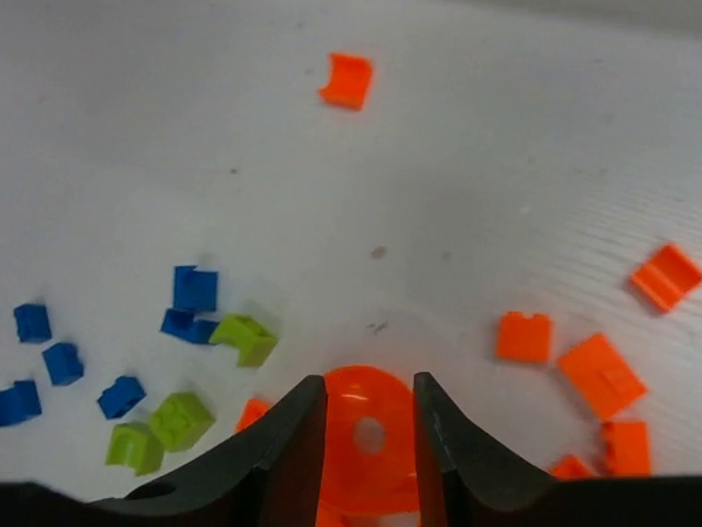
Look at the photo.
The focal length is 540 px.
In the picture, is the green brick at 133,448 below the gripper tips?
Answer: Yes.
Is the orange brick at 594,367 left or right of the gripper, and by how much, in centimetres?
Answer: Right: 6.6cm.
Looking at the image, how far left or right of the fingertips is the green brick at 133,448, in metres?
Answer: Left: 0.092m.
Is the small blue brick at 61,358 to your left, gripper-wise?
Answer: Yes.
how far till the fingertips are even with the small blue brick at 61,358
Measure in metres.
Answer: 0.049m.
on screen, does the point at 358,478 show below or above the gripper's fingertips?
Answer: Below.
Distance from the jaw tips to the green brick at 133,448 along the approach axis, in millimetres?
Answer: 13mm.
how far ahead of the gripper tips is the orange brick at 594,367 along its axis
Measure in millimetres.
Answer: 9mm.
